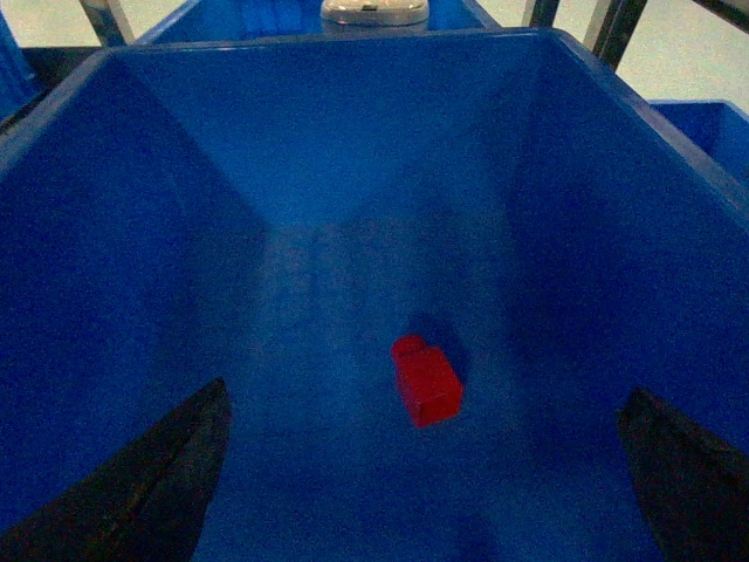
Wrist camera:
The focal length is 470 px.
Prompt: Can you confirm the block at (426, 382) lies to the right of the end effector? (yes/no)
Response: yes

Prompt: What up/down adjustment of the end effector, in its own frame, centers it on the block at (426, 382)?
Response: 131 mm down

